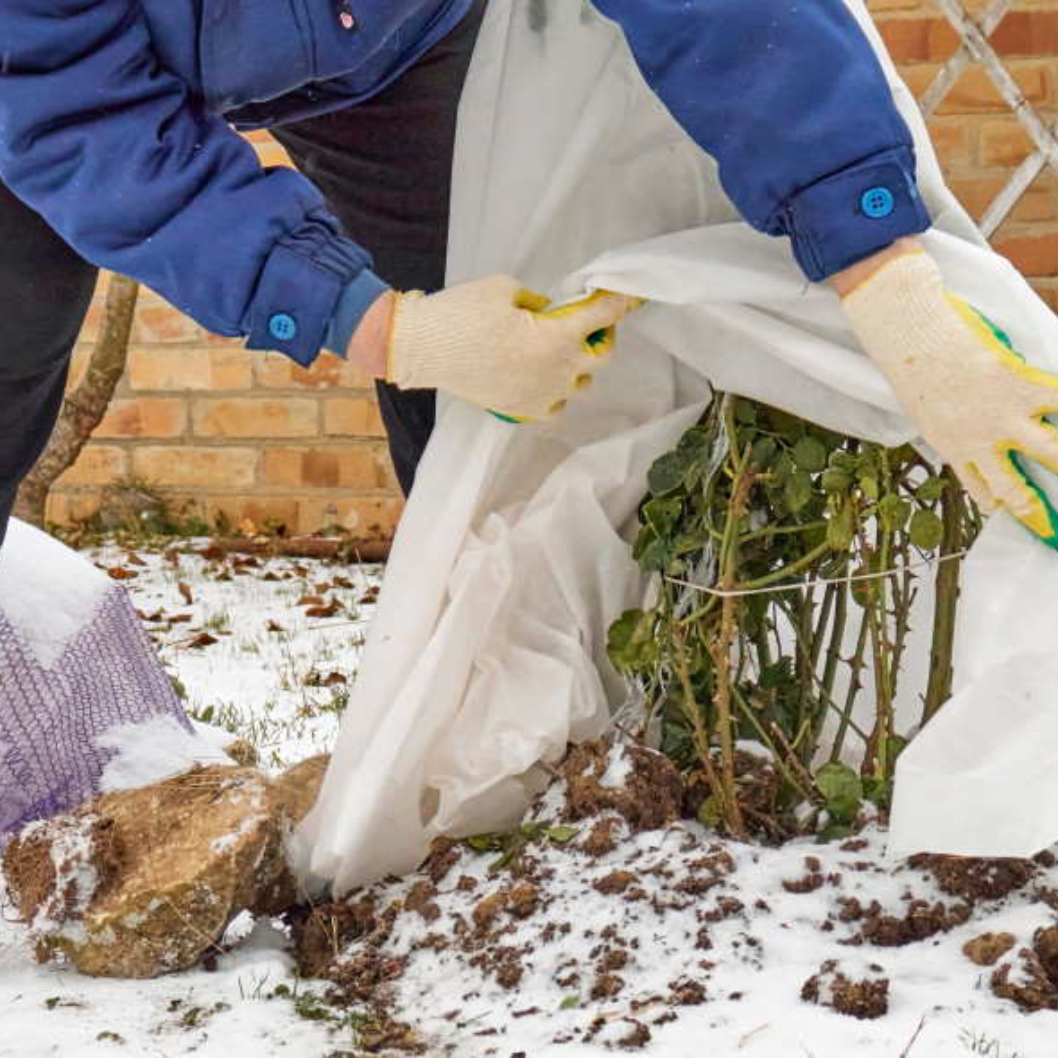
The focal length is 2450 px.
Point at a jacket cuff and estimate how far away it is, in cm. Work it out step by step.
Location: (854, 214)
Edge pixels: (795, 251), (913, 180)
Size in the image = sqrt((913 - 795)^2 + (251 - 180)^2) = 138 px
Actual size: about 10.6 cm
Distance = focal length * actual size / size in the image = 2450 * 10.6 / 138 = 188.2 cm
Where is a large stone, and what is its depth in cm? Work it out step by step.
Location: (151, 870)
Edge pixels: (22, 911), (286, 829)
Size in the image = sqrt((286 - 22)^2 + (911 - 829)^2) = 276 px
Actual size: about 22.6 cm
Distance = focal length * actual size / size in the image = 2450 * 22.6 / 276 = 200.6 cm
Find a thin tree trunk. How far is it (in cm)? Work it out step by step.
Location: (83, 402)
Edge pixels: (27, 520), (135, 282)
Size in the image = sqrt((135 - 27)^2 + (520 - 282)^2) = 261 px
Actual size: about 37.2 cm
Distance = focal length * actual size / size in the image = 2450 * 37.2 / 261 = 349.2 cm
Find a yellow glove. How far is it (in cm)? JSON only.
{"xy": [978, 391], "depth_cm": 185.9}
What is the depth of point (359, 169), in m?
2.17
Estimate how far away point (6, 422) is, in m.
2.02
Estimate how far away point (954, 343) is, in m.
1.86
